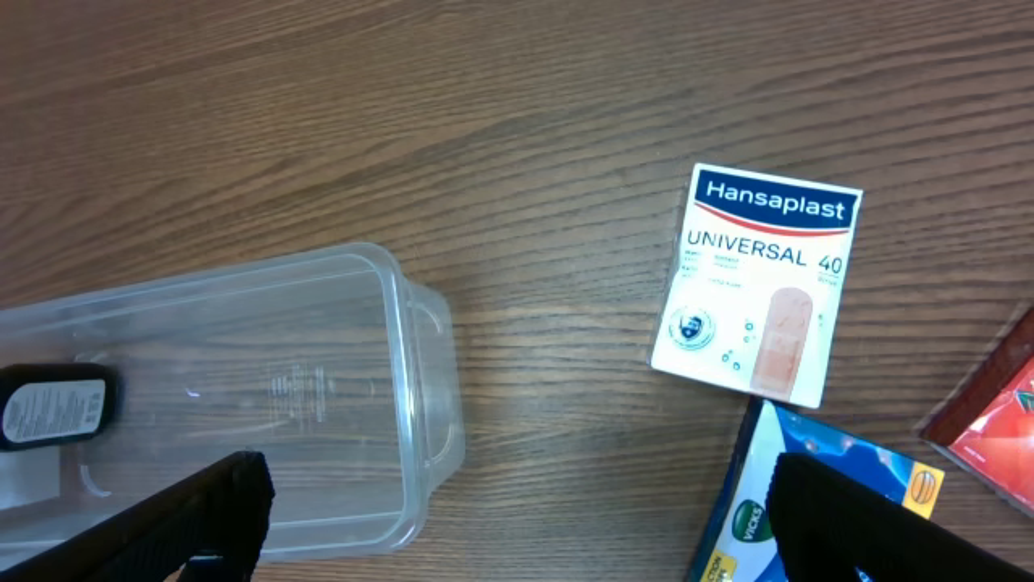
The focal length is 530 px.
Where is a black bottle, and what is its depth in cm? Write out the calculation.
Position in the image: (58, 396)
Endpoints: (60, 364), (60, 443)
Size in pixels = 443 - 364 = 79 px
Actual size ≈ 5.0 cm
Distance from the camera = focal length · actual size / size in pixels = 530 · 5.0 / 79 = 33.5 cm
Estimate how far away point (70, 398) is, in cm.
33.0
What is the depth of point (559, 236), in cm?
31.6
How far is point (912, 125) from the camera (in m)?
0.279
